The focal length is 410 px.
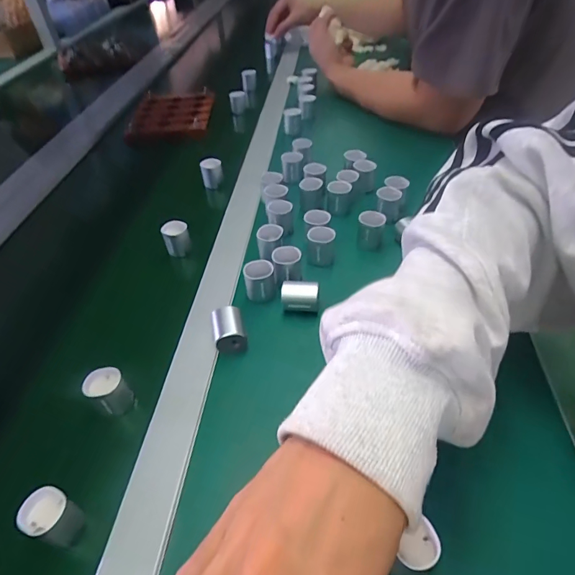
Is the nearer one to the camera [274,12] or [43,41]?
[274,12]

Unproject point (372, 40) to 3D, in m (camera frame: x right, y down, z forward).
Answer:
(0.227, -0.657, 1.087)

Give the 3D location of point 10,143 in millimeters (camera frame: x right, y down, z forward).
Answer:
(-1105, -573, 1633)

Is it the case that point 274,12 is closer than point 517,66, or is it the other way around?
point 517,66

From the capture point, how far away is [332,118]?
0.754 m

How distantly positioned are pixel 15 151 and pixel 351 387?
195.2cm

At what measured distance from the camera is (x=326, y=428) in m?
0.176

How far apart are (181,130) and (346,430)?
0.713 meters

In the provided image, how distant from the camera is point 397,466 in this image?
0.169m

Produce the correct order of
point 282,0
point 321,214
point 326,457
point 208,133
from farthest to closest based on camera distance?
1. point 282,0
2. point 208,133
3. point 321,214
4. point 326,457

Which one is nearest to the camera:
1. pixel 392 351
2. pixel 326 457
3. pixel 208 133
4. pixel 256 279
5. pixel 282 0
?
pixel 326 457

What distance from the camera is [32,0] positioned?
108.4 centimetres

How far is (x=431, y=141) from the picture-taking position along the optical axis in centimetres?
72.1

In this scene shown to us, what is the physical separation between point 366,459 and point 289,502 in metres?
0.035

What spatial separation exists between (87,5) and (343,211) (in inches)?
59.47

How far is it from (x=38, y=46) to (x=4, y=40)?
8.2 centimetres

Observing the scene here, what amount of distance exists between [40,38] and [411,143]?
111.7 cm

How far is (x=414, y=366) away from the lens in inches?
7.63

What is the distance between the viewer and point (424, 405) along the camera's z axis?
0.612ft

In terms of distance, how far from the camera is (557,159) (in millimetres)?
254

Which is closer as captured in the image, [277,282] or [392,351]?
[392,351]

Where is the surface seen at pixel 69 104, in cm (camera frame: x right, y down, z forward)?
(-68.8, -57.9, 129.2)

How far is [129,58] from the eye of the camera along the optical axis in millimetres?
1158
